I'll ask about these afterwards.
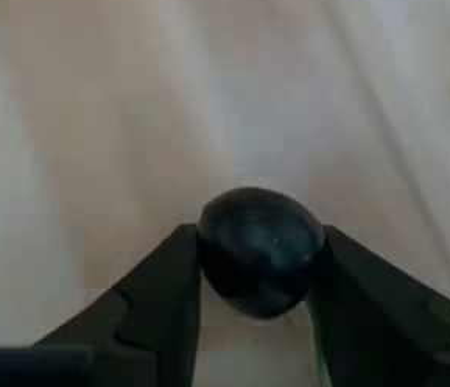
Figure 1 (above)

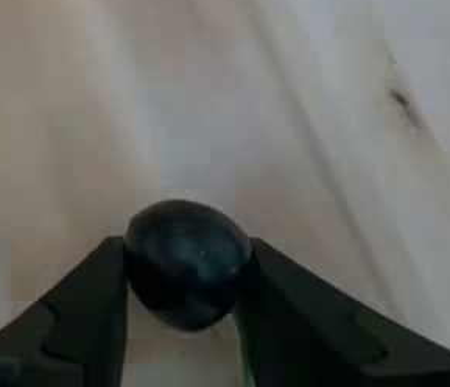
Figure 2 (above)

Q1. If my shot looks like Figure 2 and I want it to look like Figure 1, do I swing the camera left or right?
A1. Left.

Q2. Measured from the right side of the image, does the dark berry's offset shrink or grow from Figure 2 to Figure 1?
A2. Shrink.

